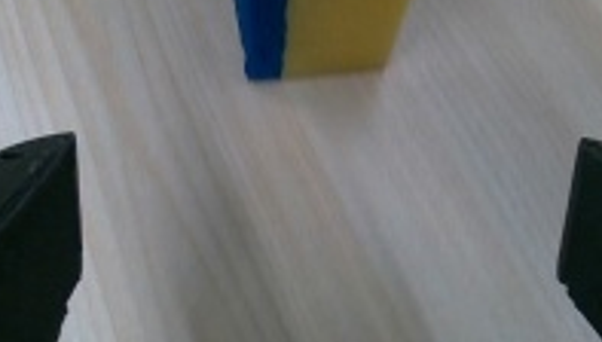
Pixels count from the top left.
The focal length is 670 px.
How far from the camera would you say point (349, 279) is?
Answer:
around 14.8 cm
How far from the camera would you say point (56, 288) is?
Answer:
around 8.4 cm
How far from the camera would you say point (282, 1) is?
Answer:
around 13.1 cm
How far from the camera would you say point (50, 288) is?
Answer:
around 8.2 cm
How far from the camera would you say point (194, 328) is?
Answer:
around 14.3 cm
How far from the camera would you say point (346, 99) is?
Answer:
around 16.0 cm
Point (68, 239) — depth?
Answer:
around 8.7 cm
